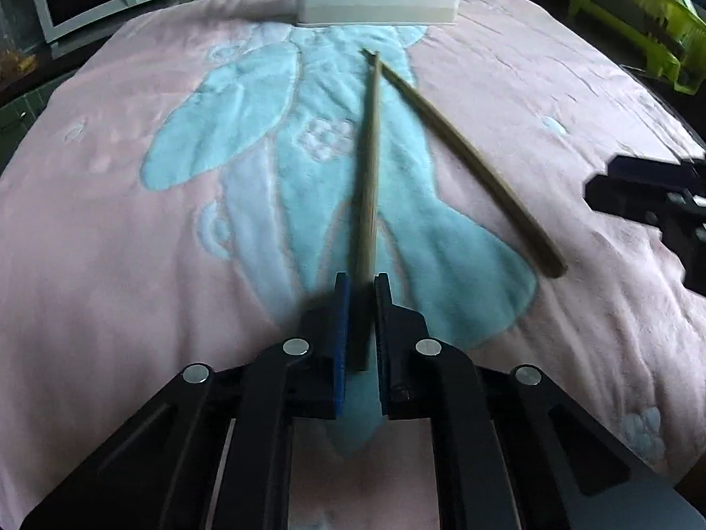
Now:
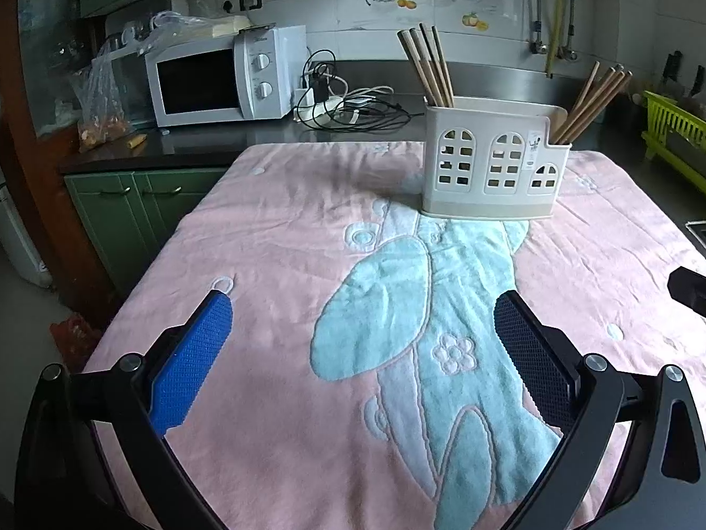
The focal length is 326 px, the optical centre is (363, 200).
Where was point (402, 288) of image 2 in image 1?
[262, 82]
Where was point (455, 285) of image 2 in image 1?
[329, 72]
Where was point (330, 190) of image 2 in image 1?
[198, 26]
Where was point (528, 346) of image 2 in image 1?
on the gripper
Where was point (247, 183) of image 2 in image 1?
[117, 46]
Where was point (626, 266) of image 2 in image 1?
[553, 70]
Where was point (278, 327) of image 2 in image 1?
[116, 150]
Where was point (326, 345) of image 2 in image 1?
[162, 152]
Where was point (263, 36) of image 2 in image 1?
out of view
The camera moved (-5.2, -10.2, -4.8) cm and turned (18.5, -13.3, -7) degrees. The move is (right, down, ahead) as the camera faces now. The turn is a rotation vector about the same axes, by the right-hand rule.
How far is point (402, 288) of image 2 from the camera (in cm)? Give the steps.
Match in image 1: (262, 82)
Lens distortion: too large to triangulate
Estimated depth ≈ 30.7 cm
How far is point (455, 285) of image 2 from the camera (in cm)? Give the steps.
Match in image 1: (329, 72)
Lens distortion: too large to triangulate
Estimated depth ≈ 30.7 cm
